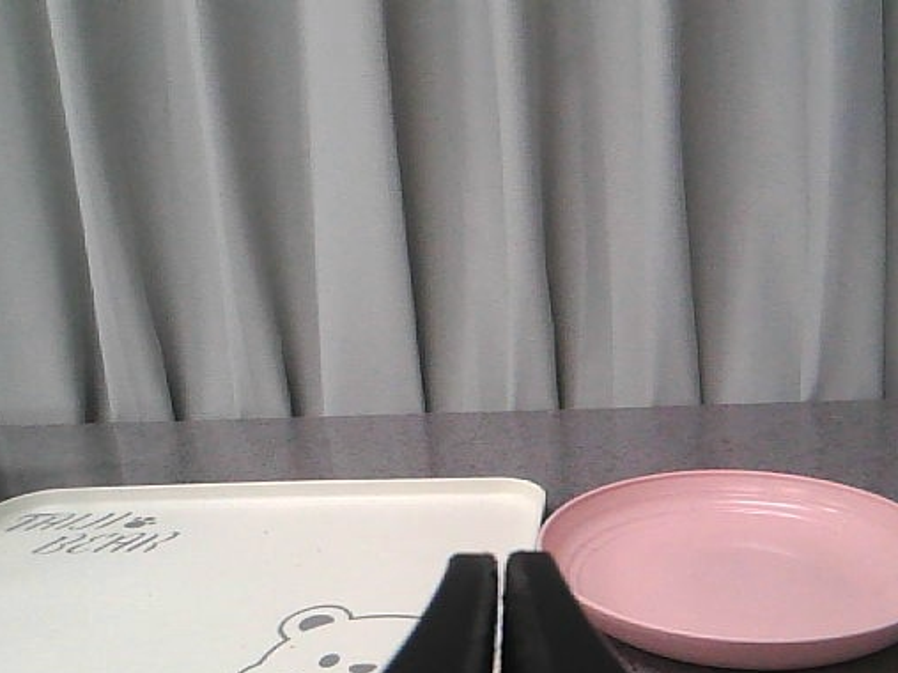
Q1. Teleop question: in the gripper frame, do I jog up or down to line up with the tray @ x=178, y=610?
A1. down

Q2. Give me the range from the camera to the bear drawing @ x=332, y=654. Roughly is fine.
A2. around 409 millimeters

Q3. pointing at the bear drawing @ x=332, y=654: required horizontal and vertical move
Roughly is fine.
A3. left by 76 millimeters; down by 187 millimeters

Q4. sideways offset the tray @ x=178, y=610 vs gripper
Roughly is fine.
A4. left by 167 millimeters

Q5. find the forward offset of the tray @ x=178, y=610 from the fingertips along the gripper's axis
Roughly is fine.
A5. around 293 millimeters

